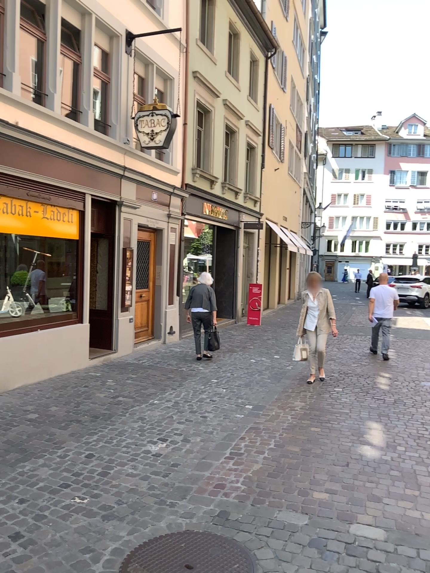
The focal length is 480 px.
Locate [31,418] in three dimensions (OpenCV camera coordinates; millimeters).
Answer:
(-1822, 1321, 4719)

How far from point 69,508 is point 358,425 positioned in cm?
302

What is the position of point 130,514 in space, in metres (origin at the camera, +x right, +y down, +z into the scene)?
(-0.55, 1.47, 3.06)

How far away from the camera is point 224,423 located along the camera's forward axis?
4902mm

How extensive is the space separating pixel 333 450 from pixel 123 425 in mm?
2011

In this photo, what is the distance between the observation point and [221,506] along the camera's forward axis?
321 cm

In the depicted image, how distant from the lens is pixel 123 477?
3.59 meters

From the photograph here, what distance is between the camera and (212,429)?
4699 mm

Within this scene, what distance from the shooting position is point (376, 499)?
3.33 meters

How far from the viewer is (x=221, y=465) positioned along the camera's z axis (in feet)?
12.6

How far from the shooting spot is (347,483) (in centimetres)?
356

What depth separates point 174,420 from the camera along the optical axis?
4.92 m

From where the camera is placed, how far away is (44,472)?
11.8 ft

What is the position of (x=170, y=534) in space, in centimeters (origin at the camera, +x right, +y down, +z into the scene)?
(-27, 150, 286)
